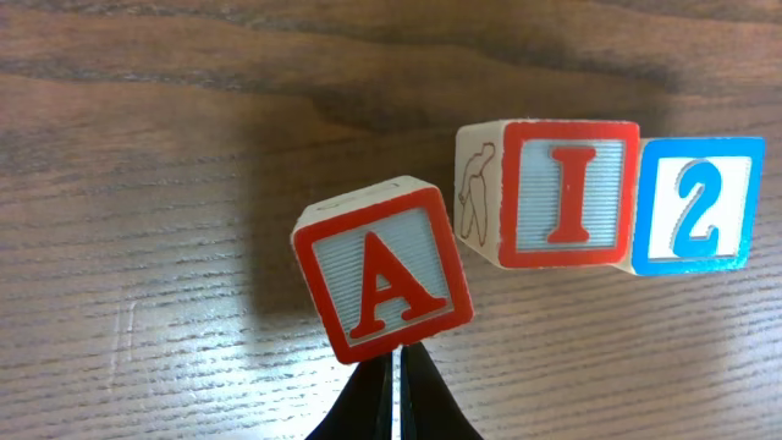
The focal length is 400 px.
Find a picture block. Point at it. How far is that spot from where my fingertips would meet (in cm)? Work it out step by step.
Where the fingertips would meet: pixel (389, 361), depth ≈ 9.5 cm
Picture block: pixel (699, 181), depth ≈ 8.3 cm
Forward = object depth - fingertip depth = 8.3 - 9.5 = -1.2 cm
Right of the fingertips ≈ 6.6 cm
Down from the fingertips ≈ -4.2 cm
Total distance = sqrt(forward^2 + right^2 + down^2) = sqrt((-1.2)^2 + 6.6^2 + (-4.2)^2) = 7.9 cm
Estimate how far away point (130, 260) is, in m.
0.098
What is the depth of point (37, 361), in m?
0.099
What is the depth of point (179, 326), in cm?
10.3
